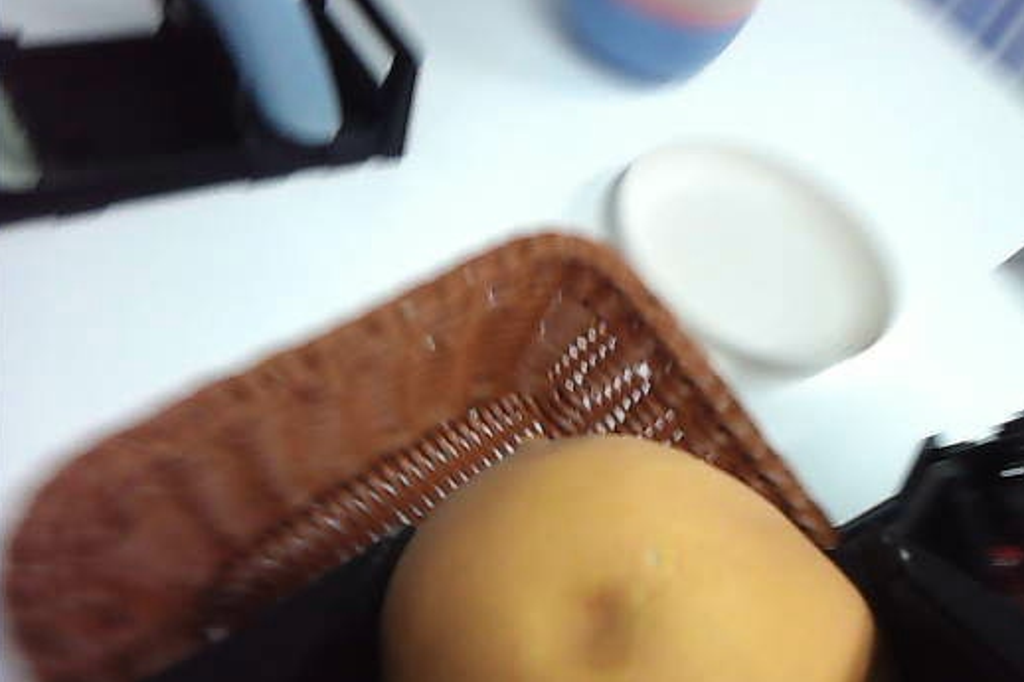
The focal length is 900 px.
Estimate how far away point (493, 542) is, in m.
0.098
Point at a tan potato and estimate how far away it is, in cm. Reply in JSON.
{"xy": [625, 641], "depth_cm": 8.9}
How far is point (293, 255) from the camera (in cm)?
49.4
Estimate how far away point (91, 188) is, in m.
0.457
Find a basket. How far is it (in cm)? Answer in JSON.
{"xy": [250, 477], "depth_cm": 31.7}
